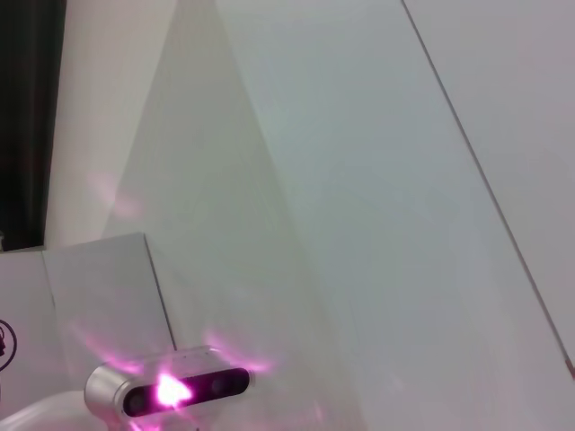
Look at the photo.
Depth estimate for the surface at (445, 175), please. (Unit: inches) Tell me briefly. Approximately 23 inches.
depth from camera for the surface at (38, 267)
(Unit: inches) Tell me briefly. 59 inches from the camera.
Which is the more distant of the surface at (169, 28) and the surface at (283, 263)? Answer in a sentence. The surface at (169, 28) is deeper.
